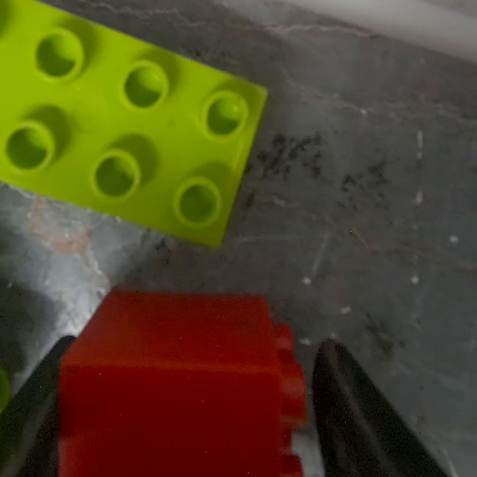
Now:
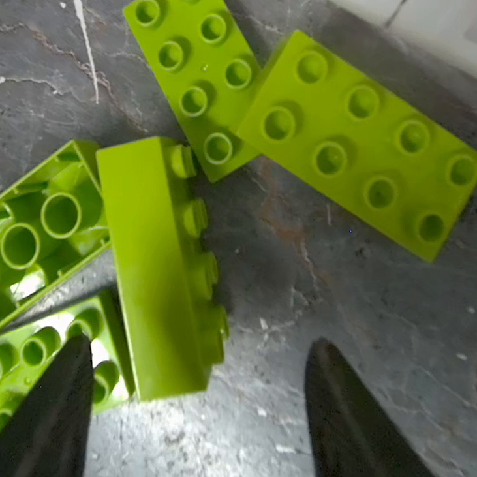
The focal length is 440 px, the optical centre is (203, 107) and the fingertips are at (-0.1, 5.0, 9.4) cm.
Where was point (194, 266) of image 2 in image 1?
out of view
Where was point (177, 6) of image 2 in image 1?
out of view
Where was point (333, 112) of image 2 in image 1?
[24, 77]
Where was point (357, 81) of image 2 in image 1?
[48, 24]
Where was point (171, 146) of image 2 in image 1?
out of view
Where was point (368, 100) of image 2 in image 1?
[69, 47]
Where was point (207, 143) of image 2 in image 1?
out of view
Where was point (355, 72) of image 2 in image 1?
[48, 12]
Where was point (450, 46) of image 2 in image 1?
out of view
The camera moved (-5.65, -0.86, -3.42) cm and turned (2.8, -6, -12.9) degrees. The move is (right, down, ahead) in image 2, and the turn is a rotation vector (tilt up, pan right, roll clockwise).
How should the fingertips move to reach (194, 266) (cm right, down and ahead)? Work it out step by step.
Match in image 1: out of view, so can't triangulate
Depth: about 12.3 cm
Right of the camera: about -0.3 cm
Down from the camera: about 4.2 cm
From the fingertips = (right, down, depth) - fingertips = (-0.3, 4.2, 12.3) - (-0.1, 5.0, 9.4) = (-0.2, -0.8, 2.9) cm
Between the fingers? no
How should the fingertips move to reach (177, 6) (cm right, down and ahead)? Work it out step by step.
Match in image 1: out of view, so can't triangulate
Depth: about 14.7 cm
Right of the camera: about -0.9 cm
Down from the camera: about -3.2 cm
From the fingertips = (right, down, depth) - fingertips = (-0.9, -3.2, 14.7) - (-0.1, 5.0, 9.4) = (-0.8, -8.2, 5.3) cm
Between the fingers? no
